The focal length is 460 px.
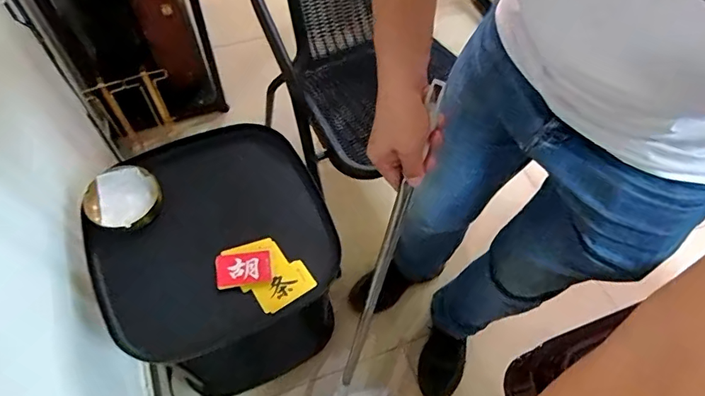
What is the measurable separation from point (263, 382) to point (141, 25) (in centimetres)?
107.1

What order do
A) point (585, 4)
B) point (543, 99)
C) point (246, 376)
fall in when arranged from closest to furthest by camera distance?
point (585, 4) < point (543, 99) < point (246, 376)

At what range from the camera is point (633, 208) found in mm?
561

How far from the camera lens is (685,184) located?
0.526m

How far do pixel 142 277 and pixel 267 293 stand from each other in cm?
19.8

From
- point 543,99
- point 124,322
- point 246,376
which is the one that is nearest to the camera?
point 543,99

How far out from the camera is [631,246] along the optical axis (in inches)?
23.15

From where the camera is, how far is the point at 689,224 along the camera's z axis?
1.876 ft

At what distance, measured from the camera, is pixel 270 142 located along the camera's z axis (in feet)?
2.830

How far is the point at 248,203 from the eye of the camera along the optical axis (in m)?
0.817

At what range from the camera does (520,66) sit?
23.05 inches

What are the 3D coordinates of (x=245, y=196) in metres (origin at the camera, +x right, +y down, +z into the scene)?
(-0.191, -0.002, 0.820)

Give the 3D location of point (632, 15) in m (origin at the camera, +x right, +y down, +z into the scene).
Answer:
(0.172, -0.112, 0.282)

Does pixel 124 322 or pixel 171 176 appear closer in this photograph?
pixel 124 322

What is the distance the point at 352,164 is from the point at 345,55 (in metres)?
0.336

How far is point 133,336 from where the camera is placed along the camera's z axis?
677 millimetres

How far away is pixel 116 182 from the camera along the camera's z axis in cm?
80.6

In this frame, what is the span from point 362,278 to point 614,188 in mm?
775

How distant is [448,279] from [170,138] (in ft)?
3.197

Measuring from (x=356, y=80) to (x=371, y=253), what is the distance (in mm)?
472

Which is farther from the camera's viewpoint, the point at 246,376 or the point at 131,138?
the point at 131,138

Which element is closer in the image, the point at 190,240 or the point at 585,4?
the point at 585,4

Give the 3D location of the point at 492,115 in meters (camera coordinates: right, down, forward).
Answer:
(0.190, -0.112, 0.623)
